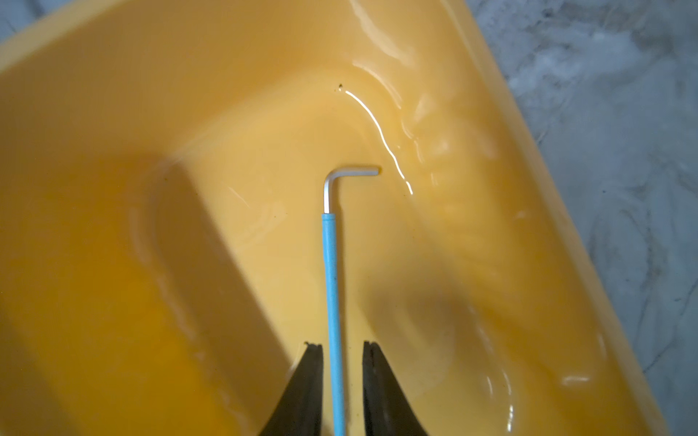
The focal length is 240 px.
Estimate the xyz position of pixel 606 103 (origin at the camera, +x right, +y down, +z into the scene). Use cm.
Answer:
(15.0, -6.0, 13.9)

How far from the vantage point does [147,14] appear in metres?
0.06

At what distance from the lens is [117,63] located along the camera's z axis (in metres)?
0.07

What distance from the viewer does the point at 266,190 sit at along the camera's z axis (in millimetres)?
126

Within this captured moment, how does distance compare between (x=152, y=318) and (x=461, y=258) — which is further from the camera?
(x=461, y=258)

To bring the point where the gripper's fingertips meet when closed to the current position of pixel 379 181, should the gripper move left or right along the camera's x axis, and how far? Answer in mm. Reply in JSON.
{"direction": "right", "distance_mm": 18}

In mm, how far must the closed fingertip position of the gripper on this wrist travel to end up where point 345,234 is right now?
53

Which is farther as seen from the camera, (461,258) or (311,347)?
(461,258)

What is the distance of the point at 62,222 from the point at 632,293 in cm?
27.6

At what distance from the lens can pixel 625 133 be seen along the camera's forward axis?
14.0cm

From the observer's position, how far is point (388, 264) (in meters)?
0.13

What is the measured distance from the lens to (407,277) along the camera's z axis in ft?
0.43

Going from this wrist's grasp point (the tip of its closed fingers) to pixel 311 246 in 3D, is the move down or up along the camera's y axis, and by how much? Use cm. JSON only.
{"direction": "up", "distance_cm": 3.6}

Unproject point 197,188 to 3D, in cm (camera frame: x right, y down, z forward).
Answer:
(-7.4, -1.3, 12.3)

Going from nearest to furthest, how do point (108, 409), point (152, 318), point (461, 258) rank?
point (108, 409) → point (152, 318) → point (461, 258)

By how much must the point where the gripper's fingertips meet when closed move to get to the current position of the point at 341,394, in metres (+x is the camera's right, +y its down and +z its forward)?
(-0.002, 0.037, 0.034)

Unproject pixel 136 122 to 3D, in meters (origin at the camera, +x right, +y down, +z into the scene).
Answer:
(-0.074, -0.031, 0.088)

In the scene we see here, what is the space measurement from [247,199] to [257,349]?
0.241 feet

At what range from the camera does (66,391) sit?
2.87 inches

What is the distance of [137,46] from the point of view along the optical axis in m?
0.07

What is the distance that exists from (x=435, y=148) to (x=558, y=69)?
0.312 ft

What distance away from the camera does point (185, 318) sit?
0.12 meters

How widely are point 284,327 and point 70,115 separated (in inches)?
4.39

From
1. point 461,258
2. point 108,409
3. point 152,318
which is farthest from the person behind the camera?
point 461,258

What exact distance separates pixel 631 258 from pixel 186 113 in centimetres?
24.3

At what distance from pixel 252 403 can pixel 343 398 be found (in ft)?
0.16

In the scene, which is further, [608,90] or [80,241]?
[608,90]
